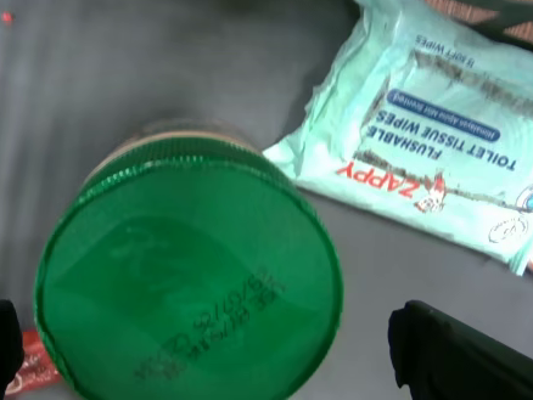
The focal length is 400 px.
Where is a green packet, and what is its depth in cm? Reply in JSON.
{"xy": [444, 137], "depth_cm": 13.5}
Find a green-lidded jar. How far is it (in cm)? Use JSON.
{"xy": [190, 283], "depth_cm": 7.6}
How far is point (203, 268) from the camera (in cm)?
7.5
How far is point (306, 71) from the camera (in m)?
0.15
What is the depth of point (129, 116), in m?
0.15
